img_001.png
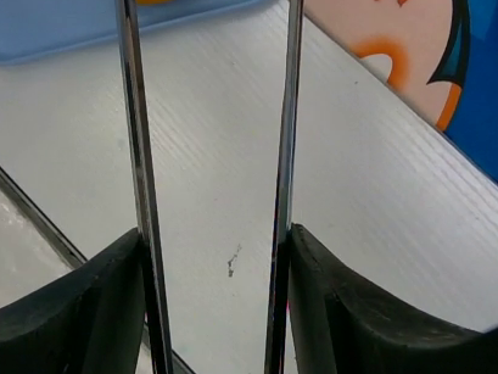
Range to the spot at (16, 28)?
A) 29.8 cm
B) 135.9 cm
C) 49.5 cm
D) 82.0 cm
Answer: A)
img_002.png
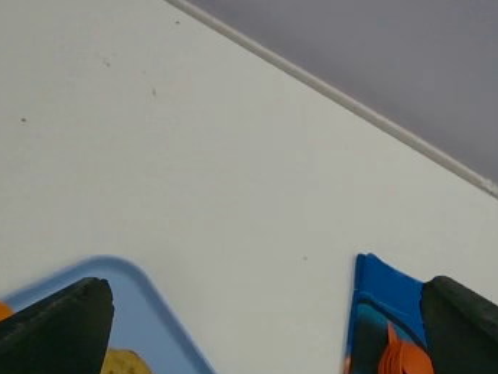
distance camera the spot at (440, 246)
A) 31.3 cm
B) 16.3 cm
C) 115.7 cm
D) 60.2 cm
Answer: D)
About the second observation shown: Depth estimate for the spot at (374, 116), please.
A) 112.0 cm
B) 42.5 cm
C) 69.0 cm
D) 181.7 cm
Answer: C)
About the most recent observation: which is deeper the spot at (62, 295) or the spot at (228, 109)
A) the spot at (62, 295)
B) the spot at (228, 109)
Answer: B)
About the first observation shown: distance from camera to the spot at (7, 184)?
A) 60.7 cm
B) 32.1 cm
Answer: B)
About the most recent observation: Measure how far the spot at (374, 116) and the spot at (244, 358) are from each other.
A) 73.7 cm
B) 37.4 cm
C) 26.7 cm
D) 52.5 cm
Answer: B)
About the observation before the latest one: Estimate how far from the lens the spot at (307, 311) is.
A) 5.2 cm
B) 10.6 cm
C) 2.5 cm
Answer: B)
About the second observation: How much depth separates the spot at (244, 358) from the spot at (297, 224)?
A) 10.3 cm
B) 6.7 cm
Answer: A)
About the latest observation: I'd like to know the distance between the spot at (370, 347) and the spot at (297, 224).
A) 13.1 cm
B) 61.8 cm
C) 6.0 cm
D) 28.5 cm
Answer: A)
